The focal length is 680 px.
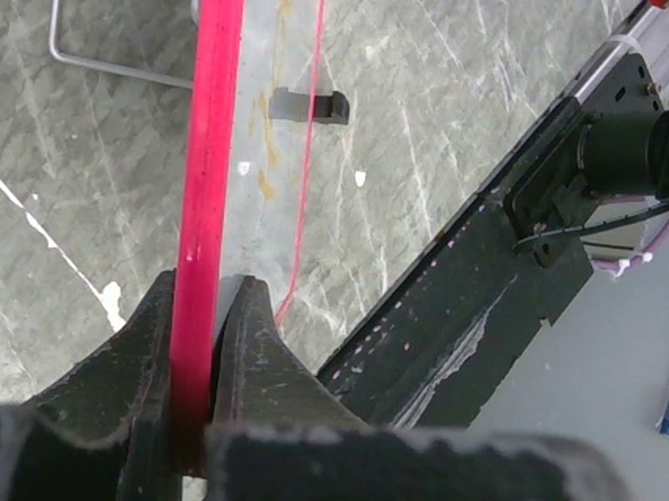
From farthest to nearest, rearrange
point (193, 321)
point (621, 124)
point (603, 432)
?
1. point (603, 432)
2. point (621, 124)
3. point (193, 321)

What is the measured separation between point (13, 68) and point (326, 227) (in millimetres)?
205

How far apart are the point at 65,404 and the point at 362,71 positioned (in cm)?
38.4

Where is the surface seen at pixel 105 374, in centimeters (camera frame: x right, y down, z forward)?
(-3.0, 1.6, 8.5)

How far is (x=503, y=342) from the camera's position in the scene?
20.61 inches

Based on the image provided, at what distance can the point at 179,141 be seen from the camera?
36.1 cm

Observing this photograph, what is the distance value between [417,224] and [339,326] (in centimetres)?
9.0

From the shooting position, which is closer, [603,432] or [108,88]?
[108,88]

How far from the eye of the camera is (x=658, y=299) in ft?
2.117

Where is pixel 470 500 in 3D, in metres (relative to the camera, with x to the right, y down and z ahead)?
(0.006, 0.012, 0.033)

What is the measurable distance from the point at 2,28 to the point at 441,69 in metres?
0.289

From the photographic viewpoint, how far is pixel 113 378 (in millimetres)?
85

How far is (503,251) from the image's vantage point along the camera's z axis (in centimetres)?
51.8

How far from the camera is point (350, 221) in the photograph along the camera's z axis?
43.6 centimetres

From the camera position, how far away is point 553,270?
1.815 ft

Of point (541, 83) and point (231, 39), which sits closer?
point (231, 39)

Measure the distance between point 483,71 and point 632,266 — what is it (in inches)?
9.30

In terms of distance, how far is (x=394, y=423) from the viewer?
1.534ft

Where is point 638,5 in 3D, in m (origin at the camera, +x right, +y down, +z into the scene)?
(0.260, -0.212, 0.610)

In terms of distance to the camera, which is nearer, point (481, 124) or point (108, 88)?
point (108, 88)

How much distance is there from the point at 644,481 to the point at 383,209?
39.3cm

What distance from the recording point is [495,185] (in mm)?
509

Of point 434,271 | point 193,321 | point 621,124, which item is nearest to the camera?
point 193,321
